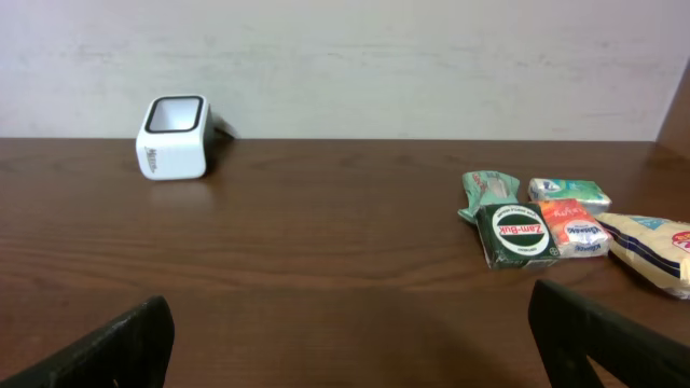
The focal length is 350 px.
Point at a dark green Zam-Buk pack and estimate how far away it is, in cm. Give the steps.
Location: (519, 244)
Opposite edges: (481, 237), (548, 233)
Apparent size = sqrt((548 - 481)**2 + (237 - 233)**2) = 67 px
True size ~ 6.3 cm
Distance = focal length * true size / apparent size = 350 * 6.3 / 67 = 32.9 cm
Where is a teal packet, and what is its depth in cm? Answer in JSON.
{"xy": [492, 186], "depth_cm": 41.7}
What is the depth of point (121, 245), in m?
0.371
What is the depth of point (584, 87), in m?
0.564
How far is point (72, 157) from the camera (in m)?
0.549
